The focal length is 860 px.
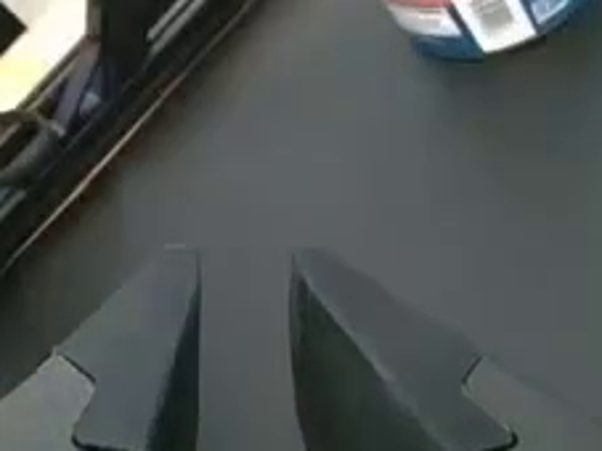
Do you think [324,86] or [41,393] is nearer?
[41,393]

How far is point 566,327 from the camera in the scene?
25.7 cm

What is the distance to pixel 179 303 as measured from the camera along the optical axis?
0.277ft

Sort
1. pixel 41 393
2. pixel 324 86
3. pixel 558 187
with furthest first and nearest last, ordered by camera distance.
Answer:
1. pixel 324 86
2. pixel 558 187
3. pixel 41 393

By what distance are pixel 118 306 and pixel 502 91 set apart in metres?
0.255

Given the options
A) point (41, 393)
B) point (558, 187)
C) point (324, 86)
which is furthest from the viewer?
point (324, 86)

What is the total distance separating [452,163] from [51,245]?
19.5cm

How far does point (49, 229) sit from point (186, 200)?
8.3 centimetres

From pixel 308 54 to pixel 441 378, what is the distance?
322 mm

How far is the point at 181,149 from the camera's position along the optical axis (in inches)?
15.36

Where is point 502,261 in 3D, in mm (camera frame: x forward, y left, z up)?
(279, -61, -10)

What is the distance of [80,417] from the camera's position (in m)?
0.063

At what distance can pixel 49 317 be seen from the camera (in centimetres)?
37.2

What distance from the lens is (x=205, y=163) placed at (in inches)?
14.82

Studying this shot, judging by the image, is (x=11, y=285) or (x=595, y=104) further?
(x=11, y=285)

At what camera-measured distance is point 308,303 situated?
95 millimetres

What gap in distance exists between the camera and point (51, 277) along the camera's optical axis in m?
0.386

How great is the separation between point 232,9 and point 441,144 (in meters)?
0.159

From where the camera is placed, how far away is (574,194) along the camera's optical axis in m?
0.279

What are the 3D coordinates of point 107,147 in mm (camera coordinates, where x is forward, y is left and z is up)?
(414, 96, 38)

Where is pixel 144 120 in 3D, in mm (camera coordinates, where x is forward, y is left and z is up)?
(417, 78, 52)

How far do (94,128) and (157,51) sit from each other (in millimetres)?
50
